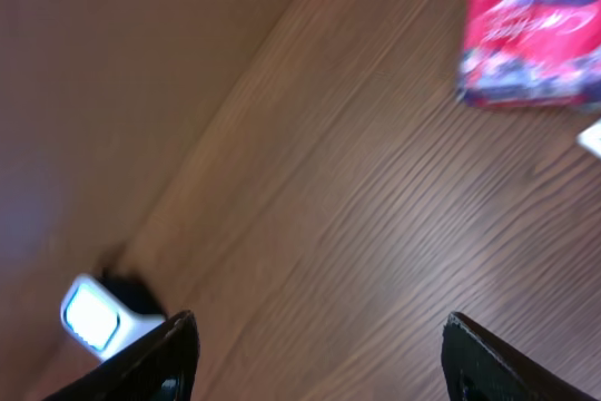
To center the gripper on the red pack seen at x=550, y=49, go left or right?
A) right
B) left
A

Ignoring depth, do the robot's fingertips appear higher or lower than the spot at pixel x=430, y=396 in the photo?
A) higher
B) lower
A

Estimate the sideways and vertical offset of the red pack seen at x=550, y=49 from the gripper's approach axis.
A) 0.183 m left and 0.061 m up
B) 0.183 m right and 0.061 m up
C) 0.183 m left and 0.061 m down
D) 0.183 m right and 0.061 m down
B

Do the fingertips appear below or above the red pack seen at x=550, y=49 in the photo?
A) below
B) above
A

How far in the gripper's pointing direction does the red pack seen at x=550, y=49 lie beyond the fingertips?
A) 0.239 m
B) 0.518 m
A

